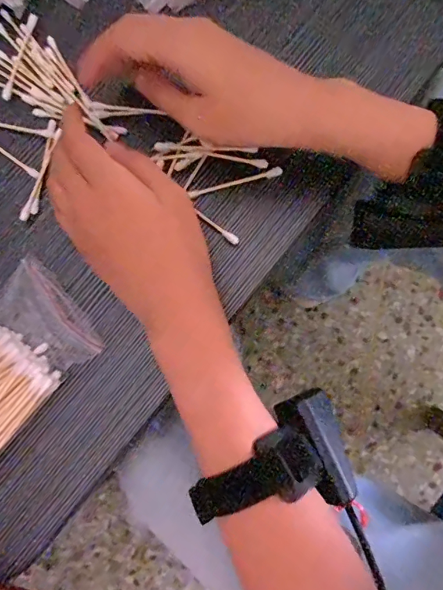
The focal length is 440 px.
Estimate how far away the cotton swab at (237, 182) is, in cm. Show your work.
Opposite edges: (188, 196), (282, 170)
Physical span ≈ 6.6 cm
Span in pixels = √((282 - 188)² + (196 - 170)²) = 98 px
Distance from the camera = focal length · physical span / span in pixels = 440 · 6.6 / 98 = 29.6 cm
